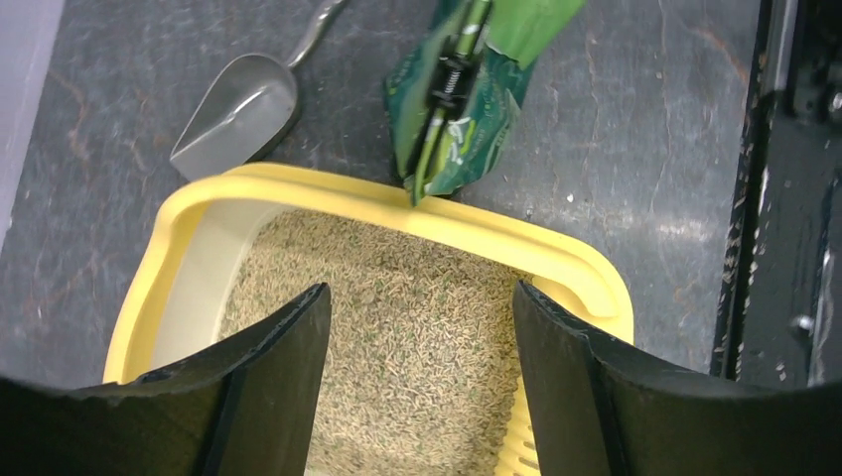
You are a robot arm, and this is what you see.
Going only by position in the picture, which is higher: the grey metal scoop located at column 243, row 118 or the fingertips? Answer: The grey metal scoop located at column 243, row 118.
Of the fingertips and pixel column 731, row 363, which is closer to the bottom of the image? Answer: Pixel column 731, row 363.
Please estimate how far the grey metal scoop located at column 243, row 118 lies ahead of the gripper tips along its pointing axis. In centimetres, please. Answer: 28 cm.
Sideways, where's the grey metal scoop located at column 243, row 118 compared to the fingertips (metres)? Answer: 0.18 m left.
